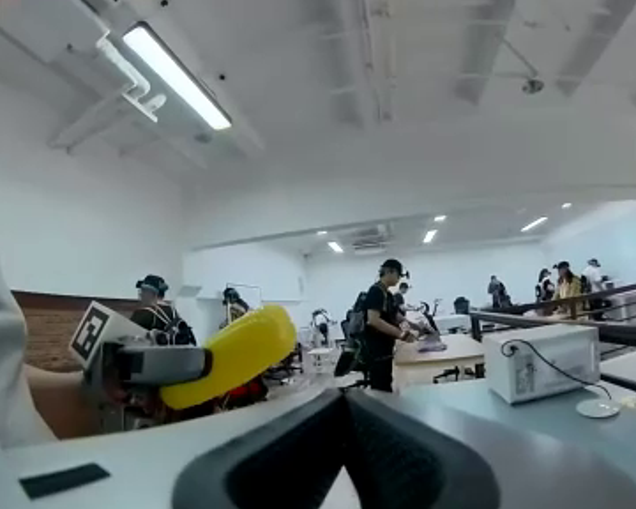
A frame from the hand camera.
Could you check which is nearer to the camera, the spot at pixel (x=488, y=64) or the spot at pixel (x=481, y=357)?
the spot at pixel (x=481, y=357)

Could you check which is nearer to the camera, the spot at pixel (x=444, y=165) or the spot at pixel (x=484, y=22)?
the spot at pixel (x=484, y=22)

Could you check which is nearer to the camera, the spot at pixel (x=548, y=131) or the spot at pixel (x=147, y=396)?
the spot at pixel (x=147, y=396)

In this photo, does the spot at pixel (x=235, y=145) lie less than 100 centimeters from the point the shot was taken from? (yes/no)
no

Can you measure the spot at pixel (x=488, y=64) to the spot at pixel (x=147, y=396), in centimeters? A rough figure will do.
roughly 337 centimeters

